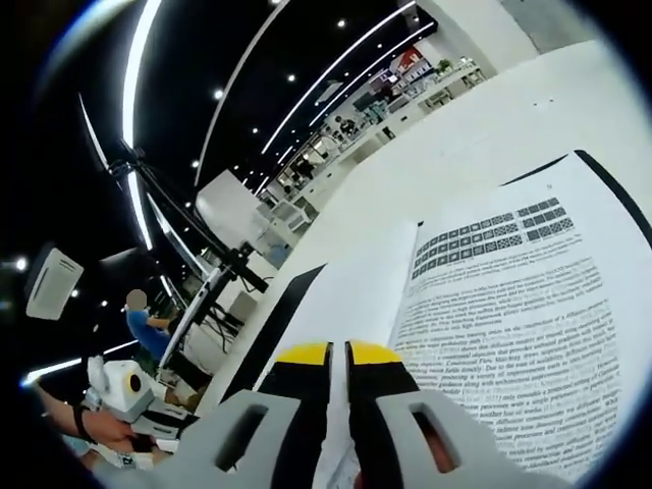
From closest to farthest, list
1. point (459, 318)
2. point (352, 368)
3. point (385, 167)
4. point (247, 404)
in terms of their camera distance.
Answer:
point (247, 404), point (352, 368), point (459, 318), point (385, 167)

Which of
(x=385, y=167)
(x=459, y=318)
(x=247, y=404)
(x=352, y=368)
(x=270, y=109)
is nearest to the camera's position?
(x=247, y=404)

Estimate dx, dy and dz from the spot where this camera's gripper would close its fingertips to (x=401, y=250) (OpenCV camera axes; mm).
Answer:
(60, -61, 74)

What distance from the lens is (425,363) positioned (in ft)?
0.322

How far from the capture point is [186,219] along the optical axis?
50.5 centimetres

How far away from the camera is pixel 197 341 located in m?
1.298

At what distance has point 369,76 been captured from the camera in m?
4.532

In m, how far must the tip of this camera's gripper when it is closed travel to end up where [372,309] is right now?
0.056

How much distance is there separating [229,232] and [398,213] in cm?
449.5

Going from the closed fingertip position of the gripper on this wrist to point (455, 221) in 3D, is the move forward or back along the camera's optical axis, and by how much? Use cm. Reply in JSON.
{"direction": "forward", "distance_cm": 3.6}

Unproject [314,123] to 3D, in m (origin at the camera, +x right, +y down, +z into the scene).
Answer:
(-0.541, -3.374, 5.057)

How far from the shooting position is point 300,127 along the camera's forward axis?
5.032 meters

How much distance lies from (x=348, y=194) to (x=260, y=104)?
4.112 metres

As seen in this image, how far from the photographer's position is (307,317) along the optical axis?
0.842 ft

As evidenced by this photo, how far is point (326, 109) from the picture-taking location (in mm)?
4948

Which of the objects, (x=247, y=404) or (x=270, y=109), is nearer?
(x=247, y=404)

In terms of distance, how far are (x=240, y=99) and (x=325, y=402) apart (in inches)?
165.10

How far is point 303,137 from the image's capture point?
514.5cm

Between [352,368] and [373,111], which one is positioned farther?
[373,111]

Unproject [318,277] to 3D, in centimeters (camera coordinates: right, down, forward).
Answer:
(-2.5, 4.3, 32.7)

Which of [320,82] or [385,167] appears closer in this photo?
[385,167]

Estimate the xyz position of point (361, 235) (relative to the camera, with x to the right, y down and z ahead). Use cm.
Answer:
(4.0, -2.1, 32.5)

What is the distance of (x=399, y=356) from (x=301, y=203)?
319.5cm

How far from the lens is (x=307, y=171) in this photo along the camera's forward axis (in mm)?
4689

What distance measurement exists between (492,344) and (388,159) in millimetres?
601

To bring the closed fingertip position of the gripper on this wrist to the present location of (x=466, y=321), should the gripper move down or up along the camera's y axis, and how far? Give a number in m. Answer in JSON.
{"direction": "up", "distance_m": 0.022}

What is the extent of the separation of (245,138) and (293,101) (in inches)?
55.07
